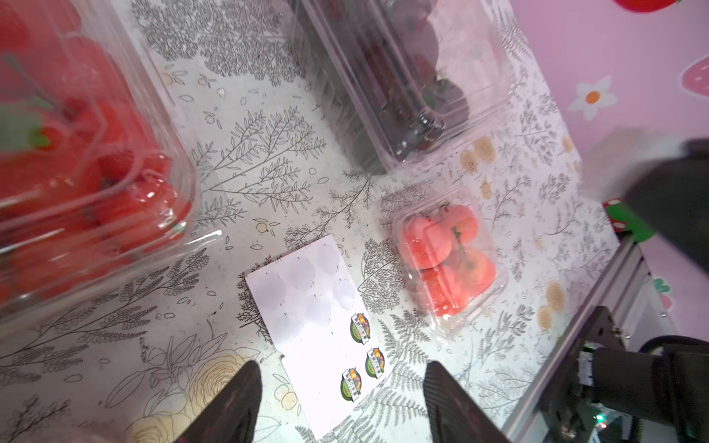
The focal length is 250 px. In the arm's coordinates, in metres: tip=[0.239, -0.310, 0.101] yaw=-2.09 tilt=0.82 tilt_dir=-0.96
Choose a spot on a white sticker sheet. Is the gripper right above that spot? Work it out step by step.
White sticker sheet: pixel (307, 306)
Spot straight below the gripper: (293, 338)
Offset right in the picture ≈ 0.008 m
Offset up in the picture ≈ 0.020 m
Picture right, in the arm's axes = (cos(yaw), sin(yaw)) = (cos(-2.09), sin(-2.09)) = (-0.496, -0.868)
Picture up, in the arm's axes = (-sin(yaw), cos(yaw)) = (0.868, -0.496)
Move = offset right × picture right + offset up × picture up = 0.008 × (-0.496, -0.868) + 0.020 × (0.868, -0.496) = (0.013, -0.017) m
Target = tip + move = (0.239, -0.310) + (0.013, -0.017) = (0.252, -0.327) m
Distance to move = √(0.013² + (-0.017)²) = 0.021 m
Lined up (within 0.02 m)? 0.021 ≥ 0.02, so no
